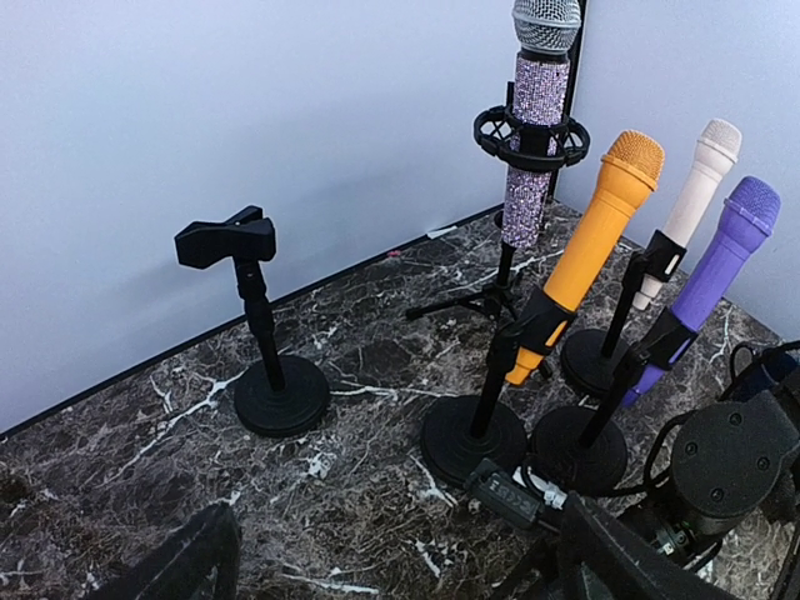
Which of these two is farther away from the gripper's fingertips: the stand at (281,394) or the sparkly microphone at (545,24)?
stand
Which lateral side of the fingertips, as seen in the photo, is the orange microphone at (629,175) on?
right
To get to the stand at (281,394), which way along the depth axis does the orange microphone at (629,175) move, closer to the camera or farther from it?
farther
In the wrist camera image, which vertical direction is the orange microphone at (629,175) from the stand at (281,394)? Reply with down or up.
up
